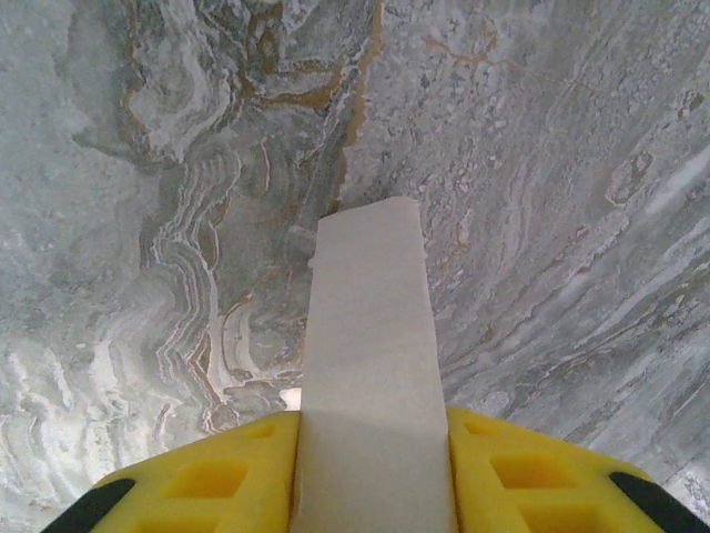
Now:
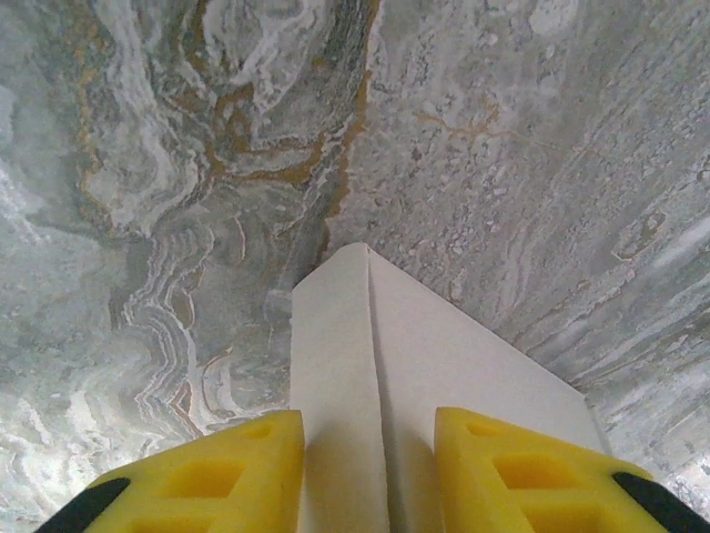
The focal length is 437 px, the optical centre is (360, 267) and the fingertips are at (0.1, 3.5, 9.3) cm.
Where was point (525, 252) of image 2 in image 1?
[526, 193]
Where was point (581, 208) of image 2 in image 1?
[575, 145]
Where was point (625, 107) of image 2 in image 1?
[608, 38]
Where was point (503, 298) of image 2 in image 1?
[507, 244]
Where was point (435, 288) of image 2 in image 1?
[444, 230]
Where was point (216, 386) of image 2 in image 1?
[235, 341]
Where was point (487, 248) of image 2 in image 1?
[491, 186]
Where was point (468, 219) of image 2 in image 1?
[473, 153]
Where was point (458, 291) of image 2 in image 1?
[465, 235]
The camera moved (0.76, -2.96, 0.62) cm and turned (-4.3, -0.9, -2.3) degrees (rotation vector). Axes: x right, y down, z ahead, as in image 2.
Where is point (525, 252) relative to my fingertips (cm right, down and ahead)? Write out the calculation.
Same point in image 1: (526, 193)
Lens distortion: small
With the camera's turn undone = (526, 193) rotated by (4.3, 0.9, 2.3) degrees = (540, 165)
Disparity in y = 165 - 252 = -87 px
Pixels from centre = 165 - 267 = -102 px
Depth = (focal length * move down - pixels from centre * move ahead) / disparity = (437 * (-2.96) - (-102) * 0.62) / (-87) = (-1293.52 - (-63.24)) / (-87) = -1230.28 / (-87) = 14.1 cm
Right of the camera = (x - centre x) * depth / focal length = (525 - 360) * 14.1 / 437 = 5.3 cm
Down from the camera = (y - centre y) * depth / focal length = (252 - 267) * 14.1 / 437 = -0.5 cm
Offset = (right, down, depth) - fingertips = (5.3, -0.5, 14.1) - (0.1, 3.5, 9.3) = (5.2, -4.0, 4.8) cm
Is that point where the fingertips would close? no
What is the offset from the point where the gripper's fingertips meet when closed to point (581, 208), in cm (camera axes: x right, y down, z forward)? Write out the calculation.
Same point in image 1: (575, 145)
Lens distortion: small
With the camera's turn undone = (575, 145) rotated by (4.3, 0.9, 2.3) degrees = (594, 117)
Disparity in y = 117 - 208 = -91 px
Pixels from centre = 117 - 267 = -150 px
Depth = (focal length * move down - pixels from centre * move ahead) / disparity = (437 * (-2.96) - (-150) * 0.62) / (-91) = (-1293.52 - (-93)) / (-91) = -1200.52 / (-91) = 13.2 cm
Right of the camera = (x - centre x) * depth / focal length = (581 - 360) * 13.2 / 437 = 6.7 cm
Down from the camera = (y - centre y) * depth / focal length = (208 - 267) * 13.2 / 437 = -1.8 cm
Offset = (right, down, depth) - fingertips = (6.7, -1.8, 13.2) - (0.1, 3.5, 9.3) = (6.6, -5.3, 3.9) cm
Is that point where the fingertips would close? no
